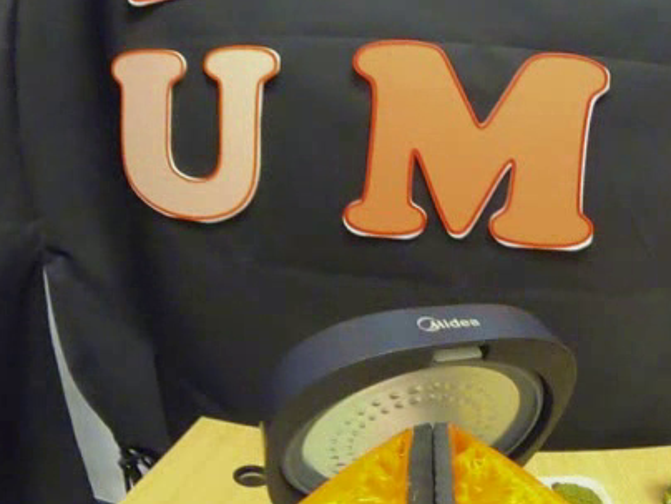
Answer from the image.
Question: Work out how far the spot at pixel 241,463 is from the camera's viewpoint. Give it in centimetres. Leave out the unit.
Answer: 80.2

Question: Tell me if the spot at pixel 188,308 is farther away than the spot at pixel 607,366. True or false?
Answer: True.

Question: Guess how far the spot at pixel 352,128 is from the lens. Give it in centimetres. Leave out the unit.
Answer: 77.7

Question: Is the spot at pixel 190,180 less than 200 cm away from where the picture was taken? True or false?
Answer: True.

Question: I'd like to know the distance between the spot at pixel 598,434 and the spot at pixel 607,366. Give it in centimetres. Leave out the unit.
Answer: 15.9

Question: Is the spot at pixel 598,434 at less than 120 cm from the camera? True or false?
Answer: True.

